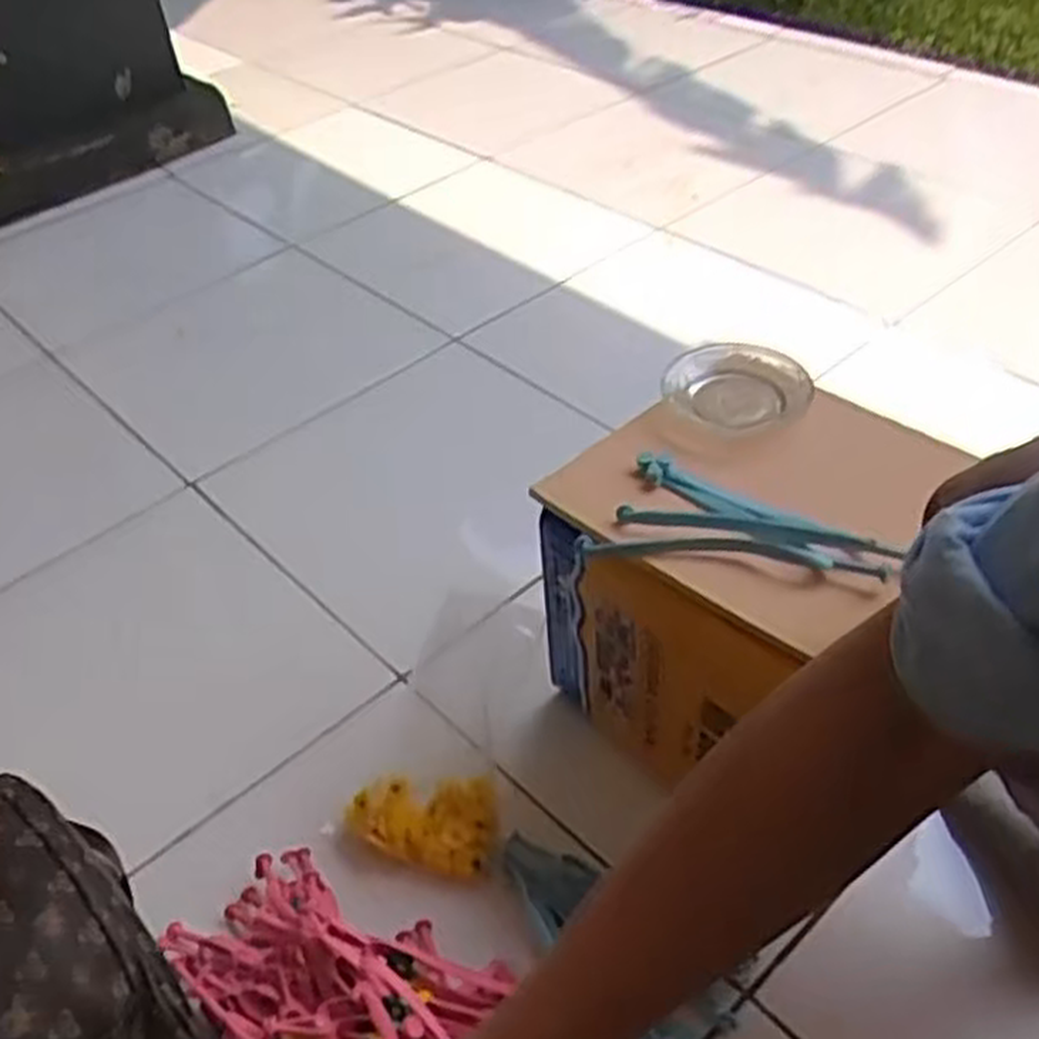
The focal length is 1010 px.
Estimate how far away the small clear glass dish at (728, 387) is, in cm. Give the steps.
Opposite edges: (660, 387), (815, 387)
Real size ≈ 12.1 cm
Size in the image = 815 - 660 = 155 px
Distance = focal length × real size / size in the image = 1010 × 12.1 / 155 = 78.8 cm
